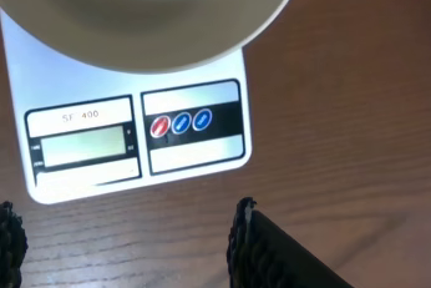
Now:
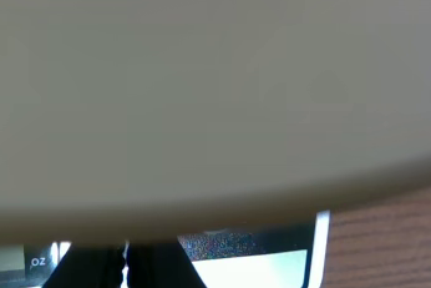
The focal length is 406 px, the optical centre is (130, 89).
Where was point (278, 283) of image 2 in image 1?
[231, 151]
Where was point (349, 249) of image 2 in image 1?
[268, 140]
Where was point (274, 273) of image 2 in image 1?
[229, 146]
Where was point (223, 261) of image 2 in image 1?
[205, 142]
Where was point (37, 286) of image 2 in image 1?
[131, 158]
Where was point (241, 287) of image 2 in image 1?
[215, 153]
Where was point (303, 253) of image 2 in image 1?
[240, 136]
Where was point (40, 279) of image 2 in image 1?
[131, 155]
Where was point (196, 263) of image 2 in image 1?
[194, 144]
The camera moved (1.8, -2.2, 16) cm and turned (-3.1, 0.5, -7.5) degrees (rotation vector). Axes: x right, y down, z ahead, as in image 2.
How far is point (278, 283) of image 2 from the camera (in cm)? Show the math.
Match in image 1: (231, 151)
Lens distortion: small
Corrected for the turn = (231, 151) rotated by (3.1, -0.5, 7.5) degrees = (219, 141)
Parallax in y = 141 - 283 = -142 px
Pixels from centre = 141 - 89 = 52 px
Depth = (focal length · move down - pixels from centre · move ahead) / parallax = (406 · (-2.2) - 52 · 16) / (-142) = (-893.2 - 832) / (-142) = -1725.2 / (-142) = 12.1 cm
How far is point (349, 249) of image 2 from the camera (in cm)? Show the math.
Match in image 1: (268, 140)
Lens distortion: small
Corrected for the turn = (268, 140) rotated by (3.1, -0.5, 7.5) degrees = (257, 135)
Parallax in y = 135 - 249 = -114 px
Pixels from centre = 135 - 89 = 46 px
Depth = (focal length · move down - pixels from centre · move ahead) / parallax = (406 · (-2.2) - 46 · 16) / (-114) = (-893.2 - 736) / (-114) = -1629.2 / (-114) = 14.3 cm
